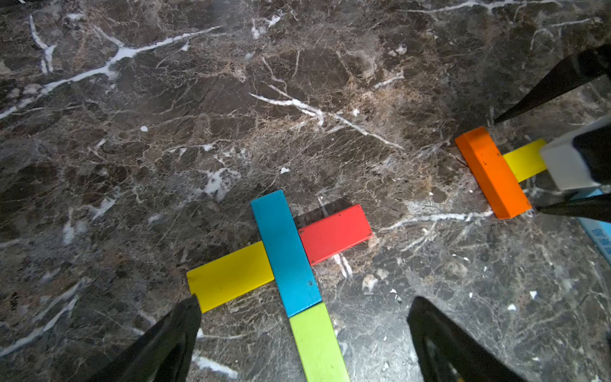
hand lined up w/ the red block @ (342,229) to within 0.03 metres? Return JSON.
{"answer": false}
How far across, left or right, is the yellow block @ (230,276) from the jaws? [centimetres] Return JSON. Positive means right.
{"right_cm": -5.3}
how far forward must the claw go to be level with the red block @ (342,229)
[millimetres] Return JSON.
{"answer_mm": 85}
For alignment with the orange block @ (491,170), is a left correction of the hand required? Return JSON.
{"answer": false}
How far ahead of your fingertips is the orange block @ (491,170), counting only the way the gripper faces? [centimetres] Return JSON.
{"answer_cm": 13.7}
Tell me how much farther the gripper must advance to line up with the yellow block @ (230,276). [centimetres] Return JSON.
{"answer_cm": 5.4}
